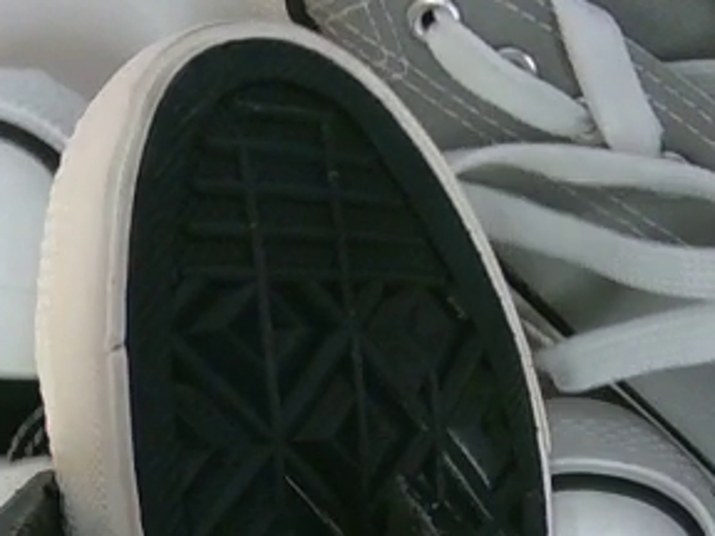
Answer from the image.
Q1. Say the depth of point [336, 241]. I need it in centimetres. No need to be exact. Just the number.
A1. 15

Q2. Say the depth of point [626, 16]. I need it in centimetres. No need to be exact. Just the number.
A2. 17

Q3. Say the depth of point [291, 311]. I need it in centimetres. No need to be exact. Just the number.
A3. 14

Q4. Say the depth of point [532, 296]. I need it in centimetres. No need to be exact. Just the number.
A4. 19

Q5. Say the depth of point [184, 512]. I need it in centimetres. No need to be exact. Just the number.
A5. 12

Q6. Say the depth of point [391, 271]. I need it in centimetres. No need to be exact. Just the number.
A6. 15

